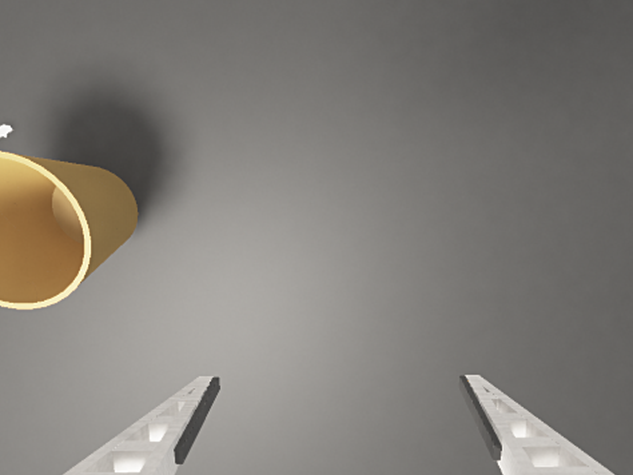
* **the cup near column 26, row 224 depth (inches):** 11
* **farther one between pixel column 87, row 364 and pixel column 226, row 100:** pixel column 87, row 364
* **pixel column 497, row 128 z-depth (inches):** 11
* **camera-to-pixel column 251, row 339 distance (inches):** 13
